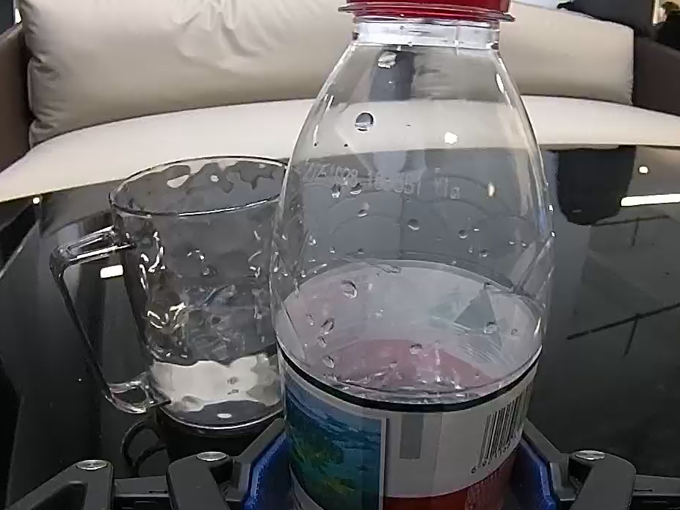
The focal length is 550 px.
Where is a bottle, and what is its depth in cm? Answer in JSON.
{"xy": [410, 282], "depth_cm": 9.4}
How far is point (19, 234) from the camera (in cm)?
43.7
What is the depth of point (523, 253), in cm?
9.8
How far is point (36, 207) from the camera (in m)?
0.503
